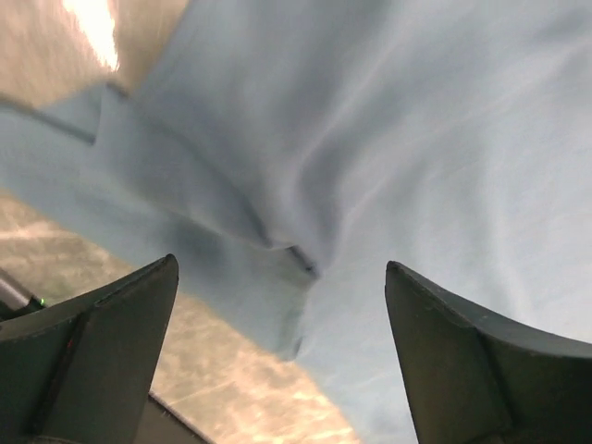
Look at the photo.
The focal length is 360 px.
camera depth of the spot at pixel [510, 371] (inches) = 2.5
lens-to-spot at pixel [270, 256] distance (inches) = 8.9
the spot at pixel [412, 145] distance from viewpoint (inches) = 8.1
